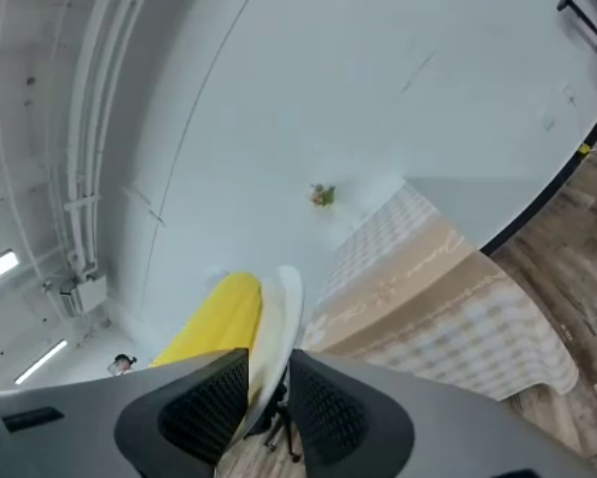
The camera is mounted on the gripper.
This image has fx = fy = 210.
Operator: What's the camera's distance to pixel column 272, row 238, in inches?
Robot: The depth is 58.2 in.
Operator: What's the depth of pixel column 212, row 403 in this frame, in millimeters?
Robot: 71 mm, roughly.
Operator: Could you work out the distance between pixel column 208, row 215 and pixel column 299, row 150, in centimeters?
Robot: Estimated: 84.9 cm.
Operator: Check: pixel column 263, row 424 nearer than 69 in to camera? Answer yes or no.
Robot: Yes.
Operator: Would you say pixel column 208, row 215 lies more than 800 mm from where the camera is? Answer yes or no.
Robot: Yes.
